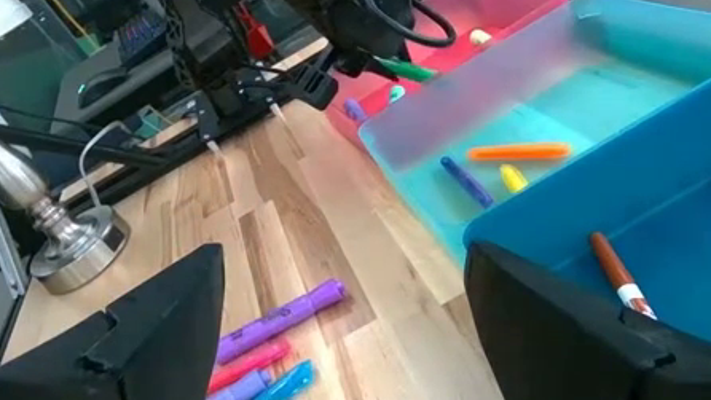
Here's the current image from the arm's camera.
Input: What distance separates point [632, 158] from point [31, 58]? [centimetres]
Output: ~319.8 cm
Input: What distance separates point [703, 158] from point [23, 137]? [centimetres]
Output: ~73.6 cm
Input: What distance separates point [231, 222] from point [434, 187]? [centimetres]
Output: ~23.4 cm
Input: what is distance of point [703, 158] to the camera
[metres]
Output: ~0.354 m
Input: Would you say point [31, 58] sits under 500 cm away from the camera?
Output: Yes
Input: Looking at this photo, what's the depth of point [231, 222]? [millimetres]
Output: ~574 mm
